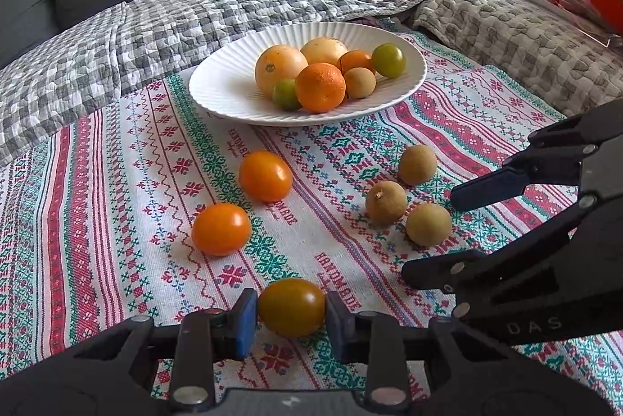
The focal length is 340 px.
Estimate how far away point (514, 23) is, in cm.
29.2
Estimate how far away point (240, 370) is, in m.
0.154
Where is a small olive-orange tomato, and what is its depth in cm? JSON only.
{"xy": [291, 307], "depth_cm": 13.9}
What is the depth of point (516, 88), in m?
0.277
